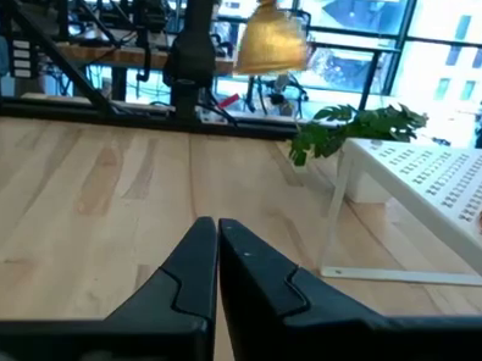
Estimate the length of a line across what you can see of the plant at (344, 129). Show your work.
True size ~ 16.2 cm
Edges: (292, 141), (415, 113)
Size in pixels = sqrt((415 - 292)**2 + (141 - 113)**2) = 126 px
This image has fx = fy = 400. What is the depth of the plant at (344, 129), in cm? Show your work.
Depth = focal length * true size / size in pixels = 400 * 16.2 / 126 = 51.4 cm
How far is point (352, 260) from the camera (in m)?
0.423
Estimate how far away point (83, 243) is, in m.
0.402
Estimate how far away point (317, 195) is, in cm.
56.3
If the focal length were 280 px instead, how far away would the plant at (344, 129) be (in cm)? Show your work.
Depth = focal length * true size / size in pixels = 280 * 16.2 / 126 = 36.0 cm
